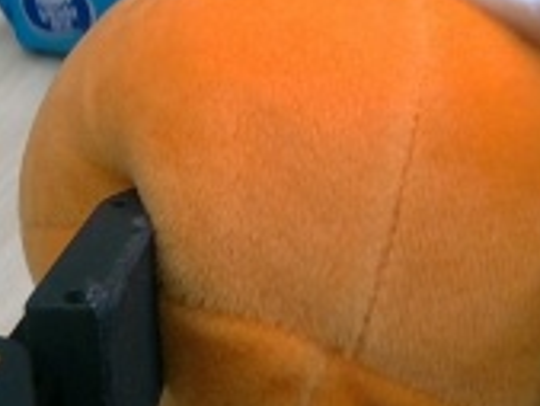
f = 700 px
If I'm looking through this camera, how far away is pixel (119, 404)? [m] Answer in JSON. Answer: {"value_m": 0.072}
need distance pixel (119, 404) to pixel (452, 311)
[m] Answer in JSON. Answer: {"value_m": 0.038}
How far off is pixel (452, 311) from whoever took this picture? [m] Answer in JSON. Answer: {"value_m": 0.079}
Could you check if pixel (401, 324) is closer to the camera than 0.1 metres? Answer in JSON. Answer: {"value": true}
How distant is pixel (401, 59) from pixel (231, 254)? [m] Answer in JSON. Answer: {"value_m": 0.030}
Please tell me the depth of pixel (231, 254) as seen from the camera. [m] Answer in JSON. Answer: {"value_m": 0.081}
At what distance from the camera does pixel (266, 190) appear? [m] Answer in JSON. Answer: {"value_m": 0.081}
